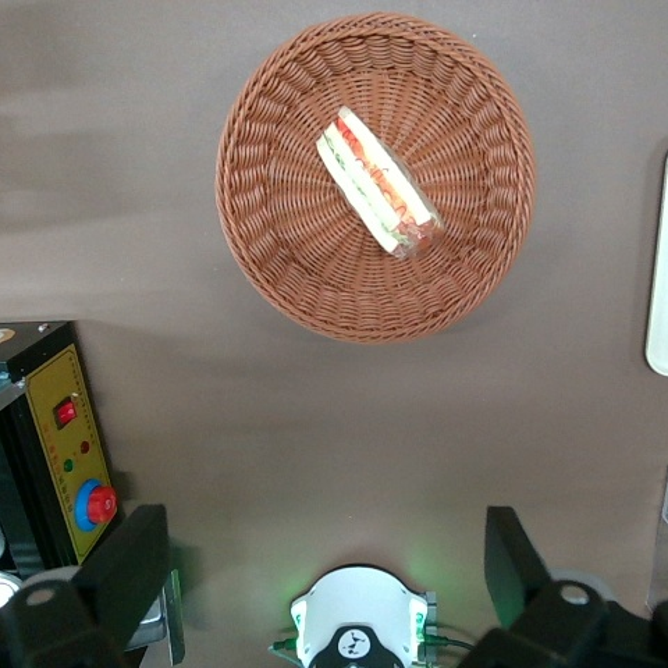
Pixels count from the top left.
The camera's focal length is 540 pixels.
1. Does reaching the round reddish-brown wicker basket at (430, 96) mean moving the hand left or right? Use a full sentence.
Horizontally, the round reddish-brown wicker basket at (430, 96) is offset from the gripper to the right.
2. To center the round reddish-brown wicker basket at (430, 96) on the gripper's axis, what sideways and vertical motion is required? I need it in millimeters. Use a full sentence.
The alignment correction needed for the round reddish-brown wicker basket at (430, 96) in the gripper's frame is 70 mm to the right and 221 mm up.
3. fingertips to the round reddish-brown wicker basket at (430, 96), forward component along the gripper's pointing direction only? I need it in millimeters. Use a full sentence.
The approach depth from the fingertips to the round reddish-brown wicker basket at (430, 96) is about 379 mm.
